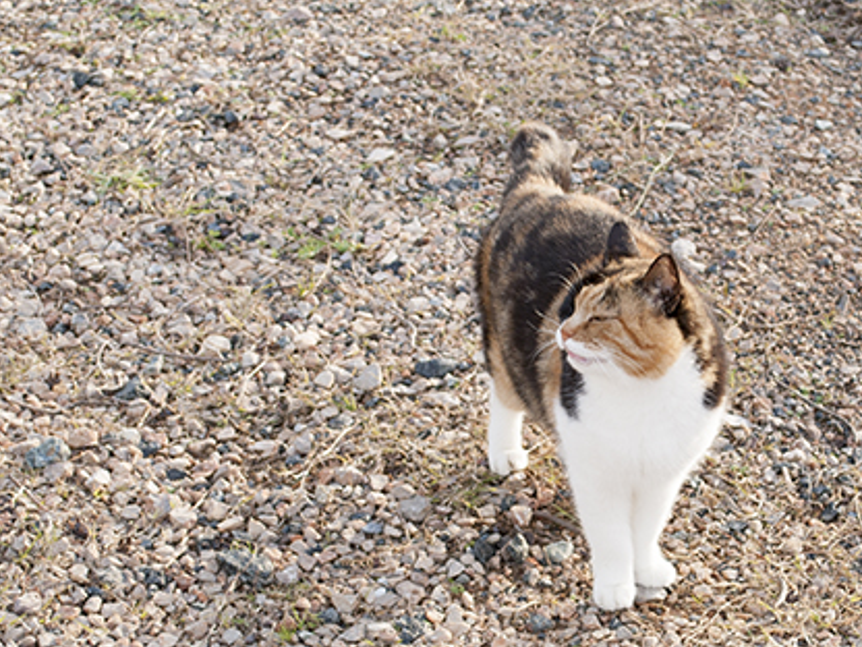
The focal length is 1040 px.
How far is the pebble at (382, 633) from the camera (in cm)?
371.1
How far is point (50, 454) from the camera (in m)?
4.258
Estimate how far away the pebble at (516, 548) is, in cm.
406.2
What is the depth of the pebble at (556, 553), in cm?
412.5
